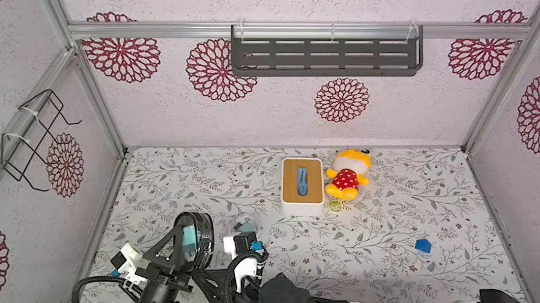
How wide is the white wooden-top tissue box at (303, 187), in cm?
12.8
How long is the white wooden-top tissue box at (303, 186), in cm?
19.1
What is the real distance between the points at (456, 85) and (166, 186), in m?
0.935
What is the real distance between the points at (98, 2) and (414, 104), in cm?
93.1
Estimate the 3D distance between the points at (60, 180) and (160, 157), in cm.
32.7
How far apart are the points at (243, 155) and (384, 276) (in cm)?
58.0
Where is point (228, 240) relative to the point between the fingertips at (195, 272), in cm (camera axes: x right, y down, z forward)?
6.8, -6.6, -6.1
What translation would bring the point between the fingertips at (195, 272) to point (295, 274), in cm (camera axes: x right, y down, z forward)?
19.2, 7.8, 30.0
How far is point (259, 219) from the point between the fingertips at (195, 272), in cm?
40.8
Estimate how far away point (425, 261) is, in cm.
97.7
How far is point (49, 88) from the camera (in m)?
0.847
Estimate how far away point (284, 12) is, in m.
0.928
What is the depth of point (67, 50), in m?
0.948
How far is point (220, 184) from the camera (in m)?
1.138
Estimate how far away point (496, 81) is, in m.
1.076
